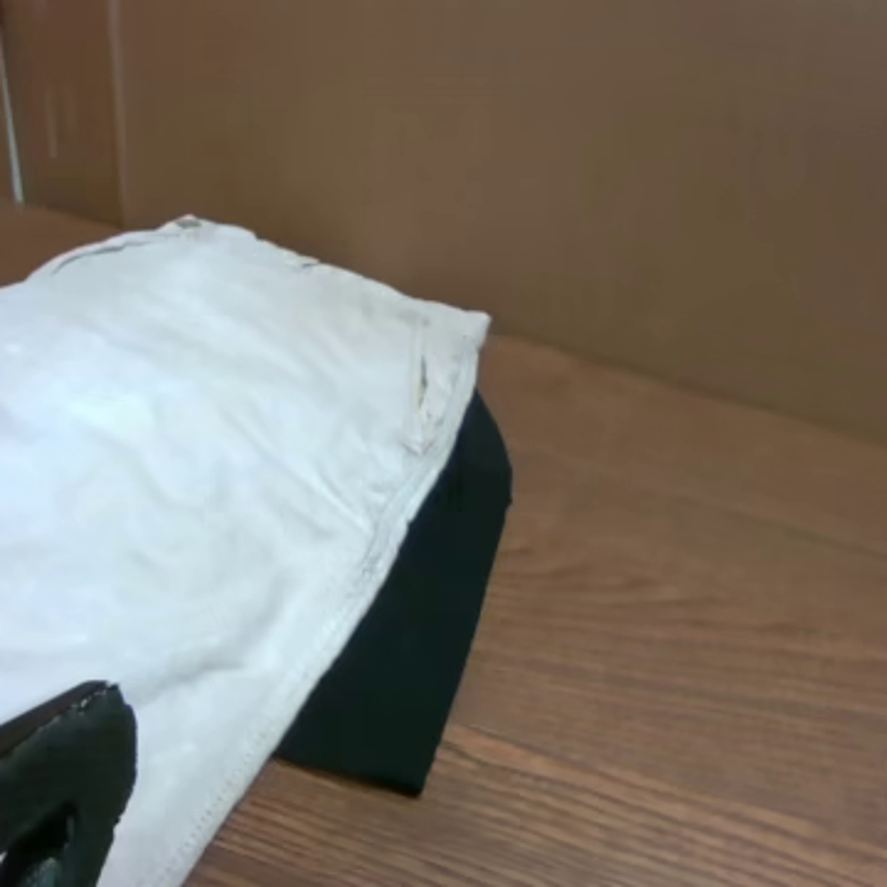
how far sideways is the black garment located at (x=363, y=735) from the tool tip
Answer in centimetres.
Left 5.6 cm
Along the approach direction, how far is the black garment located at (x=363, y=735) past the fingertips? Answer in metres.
0.138 m
